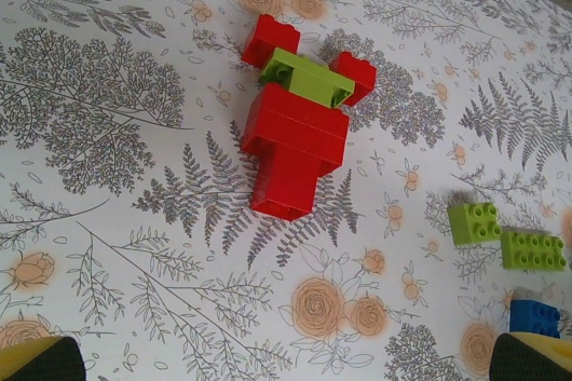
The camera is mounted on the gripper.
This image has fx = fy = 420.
If you stood behind the camera looking the way it points, which hand would be on the side of the blue brick at <536, 317>: left or right?
Right
Cropping in from just one edge, from which edge, bottom or top, would the blue brick at <536, 317> survive longer than the green brick at <474, 226>?
Top
To centre the green brick at <474, 226> in a zoomed-in view, which direction should the image itself be dragged, left or right?
Left
